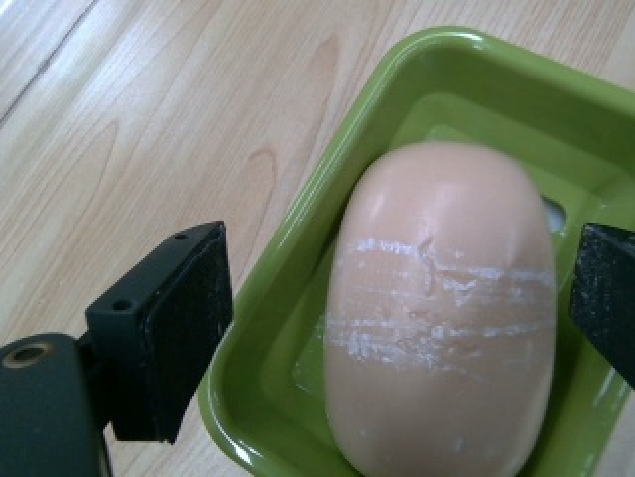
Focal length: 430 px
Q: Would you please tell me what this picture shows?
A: A peach-coloured, rounded bar that looks like soap, with whitish scuff marks, sits in a glossy green dish on a light wood-grain surface, with black gripper fingers on either side.
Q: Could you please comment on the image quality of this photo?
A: The photo is a little soft and grainy, but the main items are still easy to make out.
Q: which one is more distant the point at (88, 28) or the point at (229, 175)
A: The point at (88, 28), by depth.
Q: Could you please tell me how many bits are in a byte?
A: Eight bits
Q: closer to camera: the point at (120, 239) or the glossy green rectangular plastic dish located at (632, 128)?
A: The glossy green rectangular plastic dish located at (632, 128) is closer.
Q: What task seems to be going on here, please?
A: Picking up or placing a bar of soap
